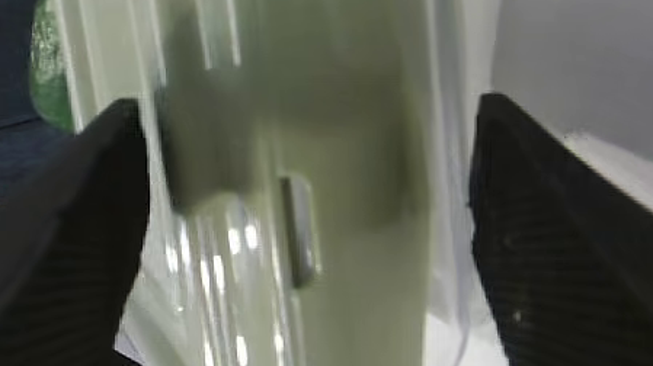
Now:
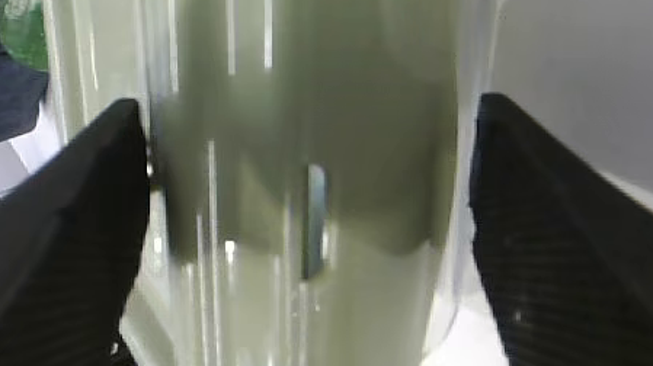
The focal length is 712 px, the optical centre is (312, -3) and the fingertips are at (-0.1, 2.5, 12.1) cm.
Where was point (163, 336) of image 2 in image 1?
[179, 361]
